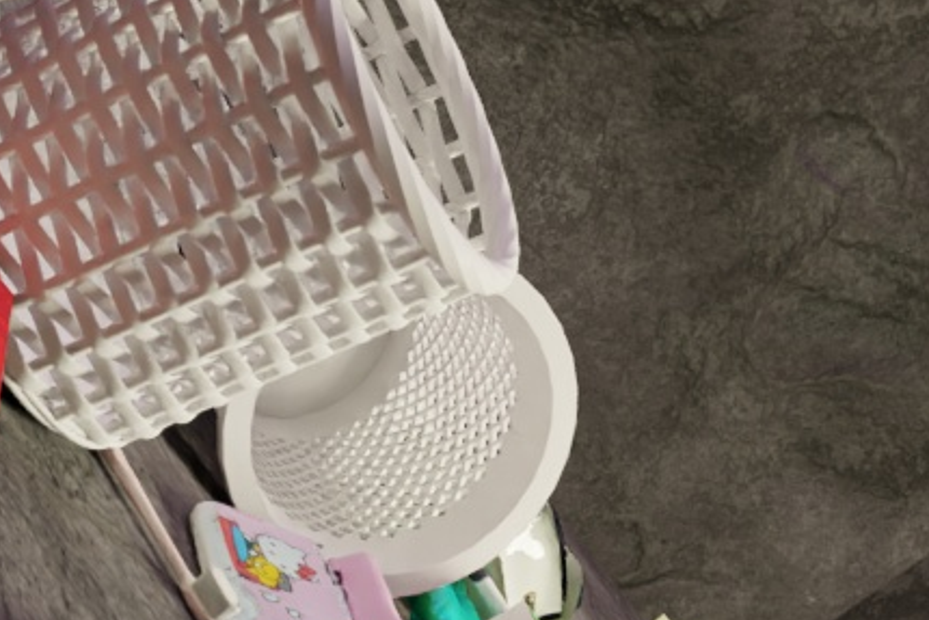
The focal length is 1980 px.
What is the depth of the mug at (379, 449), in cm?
134.1
